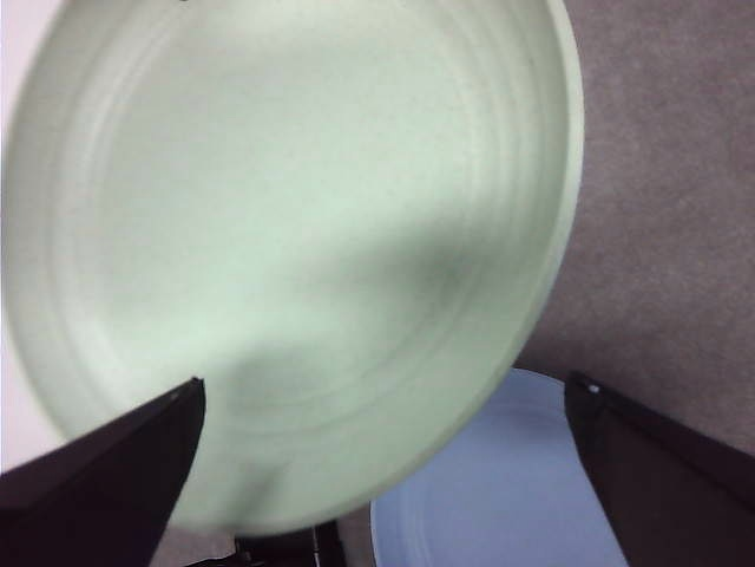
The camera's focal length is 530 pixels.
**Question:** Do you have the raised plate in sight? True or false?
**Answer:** True.

